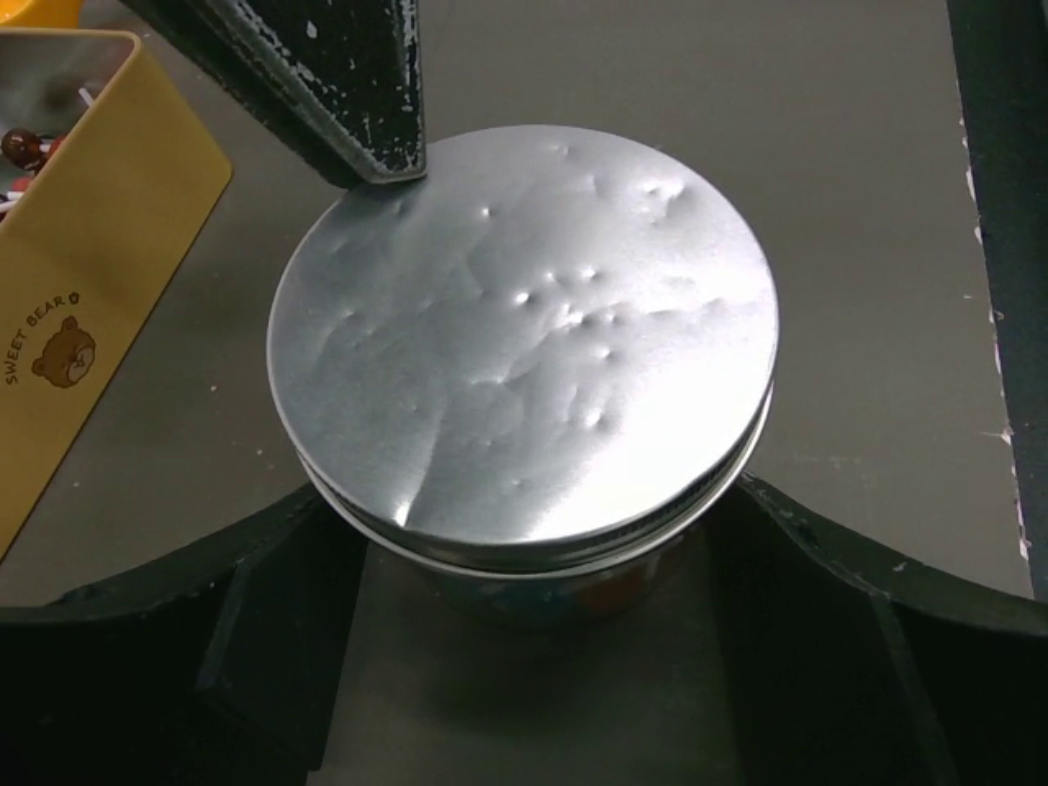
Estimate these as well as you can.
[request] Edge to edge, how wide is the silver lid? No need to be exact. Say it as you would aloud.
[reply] eight centimetres
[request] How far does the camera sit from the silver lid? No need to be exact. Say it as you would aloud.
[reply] ten centimetres
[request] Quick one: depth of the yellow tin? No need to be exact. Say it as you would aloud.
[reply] nineteen centimetres
